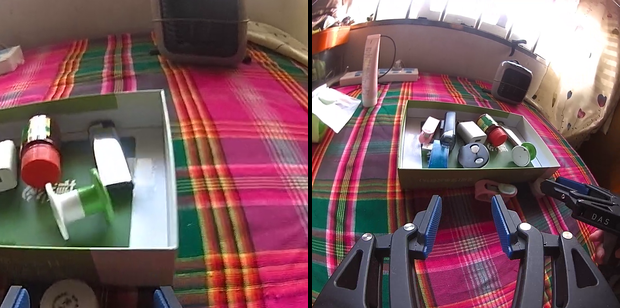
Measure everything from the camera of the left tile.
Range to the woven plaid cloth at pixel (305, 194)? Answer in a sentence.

The woven plaid cloth at pixel (305, 194) sits 19.2 cm from the camera.

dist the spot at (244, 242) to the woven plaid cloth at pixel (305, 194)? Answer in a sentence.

In the real scene, the spot at (244, 242) and the woven plaid cloth at pixel (305, 194) are separated by 6.7 cm, point to point.

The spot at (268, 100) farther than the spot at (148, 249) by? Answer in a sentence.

Relative to the camera, the spot at (268, 100) is deeper than the spot at (148, 249) by 18.3 cm.

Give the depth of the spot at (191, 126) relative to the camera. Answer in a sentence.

The spot at (191, 126) lies at roughly 25.9 cm from the camera.

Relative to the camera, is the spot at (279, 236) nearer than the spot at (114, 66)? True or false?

true

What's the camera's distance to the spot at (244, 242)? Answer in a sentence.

Relative to the camera, the spot at (244, 242) sits at a depth of 16.3 cm.

